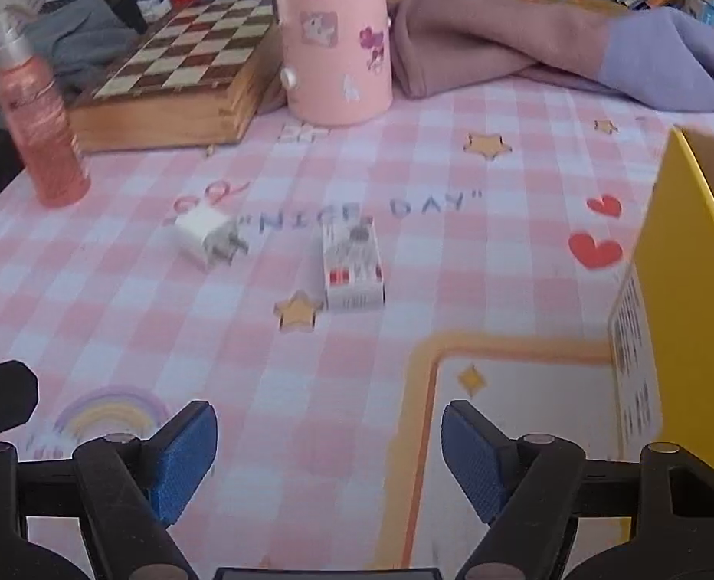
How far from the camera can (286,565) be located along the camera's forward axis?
0.677 ft

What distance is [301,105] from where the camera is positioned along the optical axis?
42.8cm

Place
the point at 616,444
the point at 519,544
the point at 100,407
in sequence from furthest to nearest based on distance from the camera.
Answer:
the point at 100,407, the point at 616,444, the point at 519,544

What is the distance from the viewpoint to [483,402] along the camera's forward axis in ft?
0.837

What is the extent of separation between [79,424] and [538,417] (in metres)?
0.220

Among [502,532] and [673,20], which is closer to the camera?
[502,532]

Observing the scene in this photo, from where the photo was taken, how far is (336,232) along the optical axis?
1.053ft

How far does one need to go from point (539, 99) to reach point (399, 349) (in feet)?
0.946

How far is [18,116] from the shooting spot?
0.326 m

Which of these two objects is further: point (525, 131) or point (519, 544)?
point (525, 131)

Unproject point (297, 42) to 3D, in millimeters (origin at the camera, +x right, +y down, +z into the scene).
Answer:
(-42, -180, 388)

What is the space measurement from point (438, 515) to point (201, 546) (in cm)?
9.7

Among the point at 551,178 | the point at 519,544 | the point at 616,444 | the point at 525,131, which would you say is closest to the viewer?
the point at 519,544

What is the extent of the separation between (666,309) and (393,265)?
0.160m

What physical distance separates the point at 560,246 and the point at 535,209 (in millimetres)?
36

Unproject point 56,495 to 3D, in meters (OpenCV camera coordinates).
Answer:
(-0.048, 0.033, 0.079)

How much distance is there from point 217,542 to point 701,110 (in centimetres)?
50.7

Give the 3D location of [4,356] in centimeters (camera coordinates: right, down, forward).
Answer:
(-20.3, 4.0, 28.6)

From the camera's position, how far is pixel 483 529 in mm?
212

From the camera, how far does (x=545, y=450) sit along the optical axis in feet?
0.296

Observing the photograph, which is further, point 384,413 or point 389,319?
point 389,319

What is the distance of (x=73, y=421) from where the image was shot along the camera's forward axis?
25.6 cm

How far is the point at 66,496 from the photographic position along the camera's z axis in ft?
0.260
